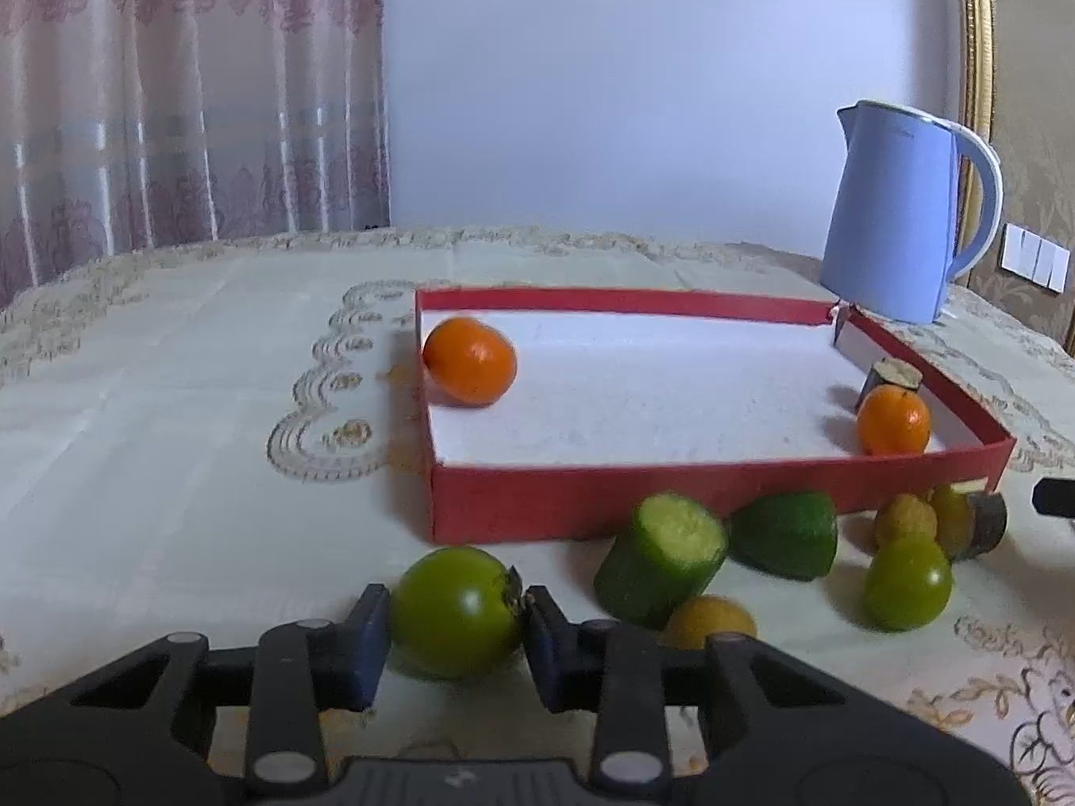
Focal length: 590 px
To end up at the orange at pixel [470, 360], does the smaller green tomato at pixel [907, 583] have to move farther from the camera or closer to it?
farther
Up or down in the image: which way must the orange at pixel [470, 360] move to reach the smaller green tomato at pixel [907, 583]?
down
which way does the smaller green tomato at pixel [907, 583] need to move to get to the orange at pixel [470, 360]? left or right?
left
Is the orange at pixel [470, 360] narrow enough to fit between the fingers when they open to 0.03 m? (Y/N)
N
